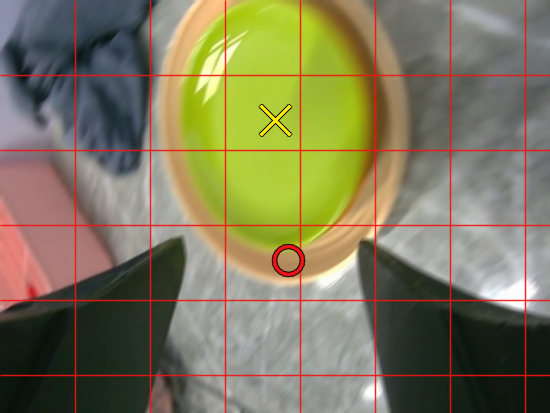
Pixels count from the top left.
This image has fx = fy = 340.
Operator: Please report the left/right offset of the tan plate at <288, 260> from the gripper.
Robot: 10 mm right
